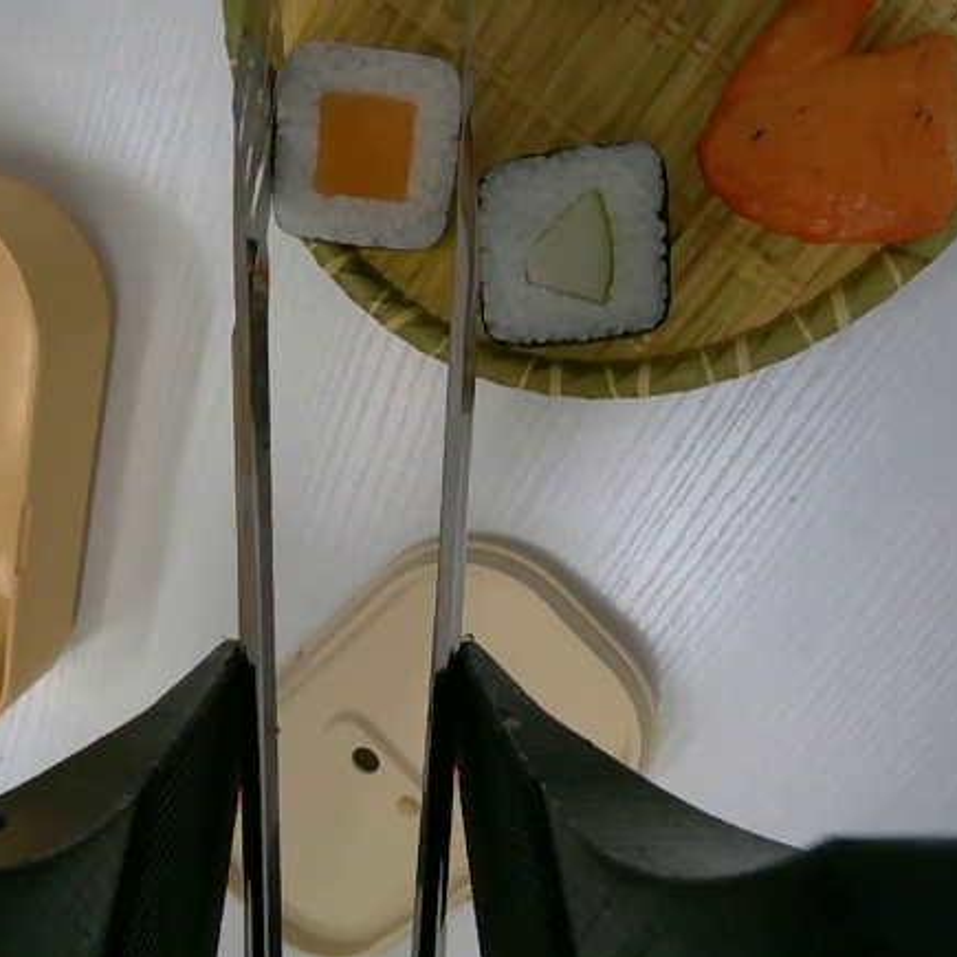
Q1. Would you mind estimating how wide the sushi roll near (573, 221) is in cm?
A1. roughly 4.0 cm

